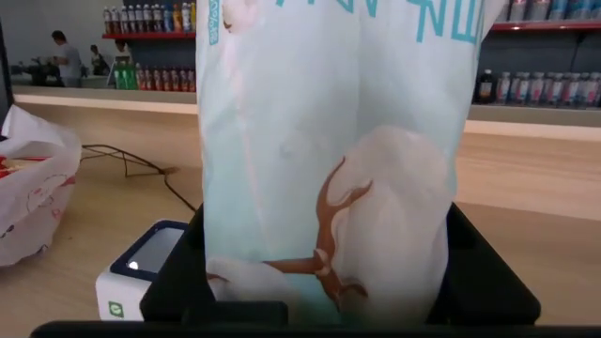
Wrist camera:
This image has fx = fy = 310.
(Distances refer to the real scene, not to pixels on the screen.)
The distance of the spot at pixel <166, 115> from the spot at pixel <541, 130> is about 66.0 cm.
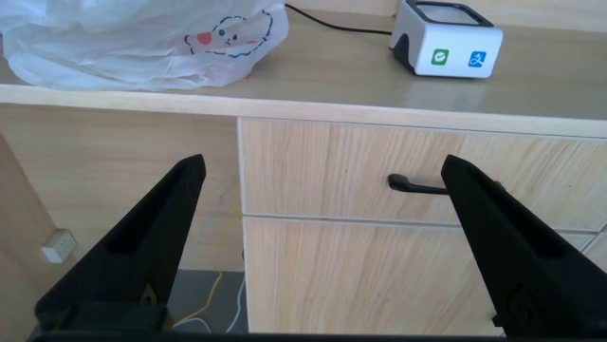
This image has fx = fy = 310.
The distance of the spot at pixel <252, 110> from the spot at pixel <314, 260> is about 23.1 cm.
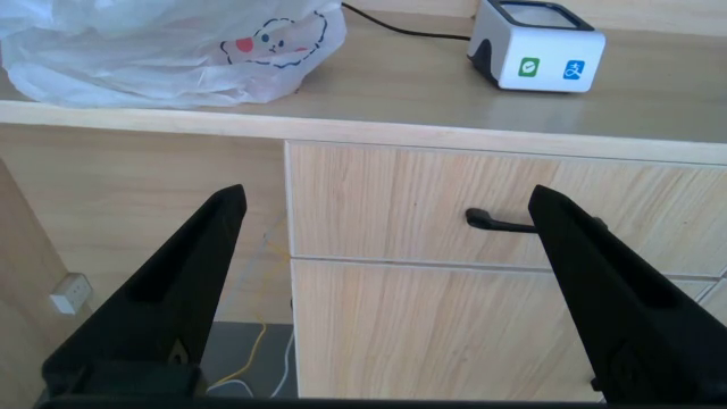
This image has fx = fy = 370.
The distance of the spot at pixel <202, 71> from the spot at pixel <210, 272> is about 20.1 cm.
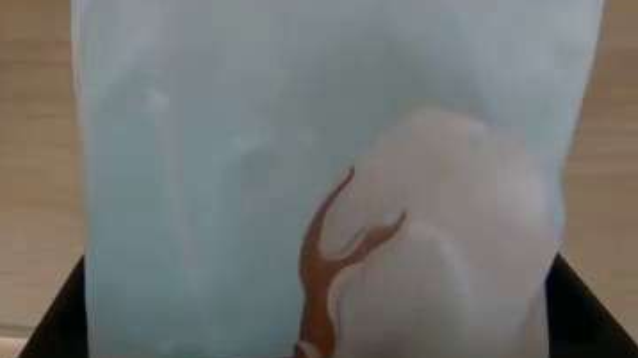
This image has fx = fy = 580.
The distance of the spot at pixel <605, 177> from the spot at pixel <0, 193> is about 25.0 cm.
